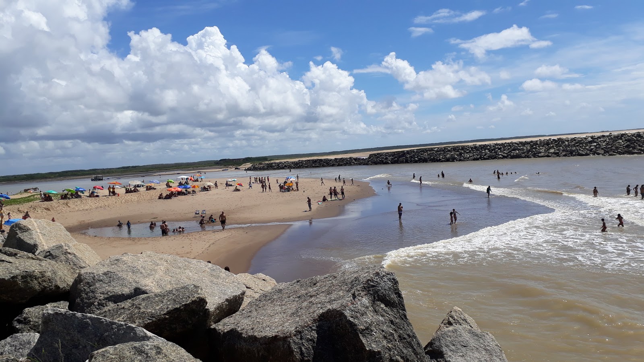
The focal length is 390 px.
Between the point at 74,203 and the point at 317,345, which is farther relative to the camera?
the point at 74,203

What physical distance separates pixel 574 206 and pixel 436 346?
2633 cm

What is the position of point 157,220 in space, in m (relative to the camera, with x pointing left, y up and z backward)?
(13.43, -3.21, -31.62)

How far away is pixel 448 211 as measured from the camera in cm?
2825

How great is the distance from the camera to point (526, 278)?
1274 cm

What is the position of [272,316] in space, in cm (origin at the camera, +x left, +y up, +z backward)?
(69, -189, -537)

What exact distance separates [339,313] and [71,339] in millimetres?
3182

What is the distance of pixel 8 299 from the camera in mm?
5562

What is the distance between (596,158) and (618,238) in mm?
62708

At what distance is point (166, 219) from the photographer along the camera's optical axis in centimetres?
3219

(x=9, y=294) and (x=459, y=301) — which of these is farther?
(x=459, y=301)

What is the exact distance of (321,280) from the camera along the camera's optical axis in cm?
619

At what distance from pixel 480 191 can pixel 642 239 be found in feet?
70.2

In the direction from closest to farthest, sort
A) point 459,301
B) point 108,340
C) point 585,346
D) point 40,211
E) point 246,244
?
point 108,340, point 585,346, point 459,301, point 246,244, point 40,211

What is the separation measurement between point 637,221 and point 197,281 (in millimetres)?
23555

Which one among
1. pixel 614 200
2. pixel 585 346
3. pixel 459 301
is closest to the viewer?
pixel 585 346

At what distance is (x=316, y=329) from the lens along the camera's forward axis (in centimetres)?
468

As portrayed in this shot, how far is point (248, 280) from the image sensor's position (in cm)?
882

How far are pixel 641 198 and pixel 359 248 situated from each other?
22.5 metres

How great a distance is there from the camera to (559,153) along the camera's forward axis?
260 ft

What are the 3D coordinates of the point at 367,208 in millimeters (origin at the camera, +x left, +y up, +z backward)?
(-3801, -2294, -32125)

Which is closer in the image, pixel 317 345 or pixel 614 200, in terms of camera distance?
pixel 317 345

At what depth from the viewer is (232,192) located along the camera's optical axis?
49.5m
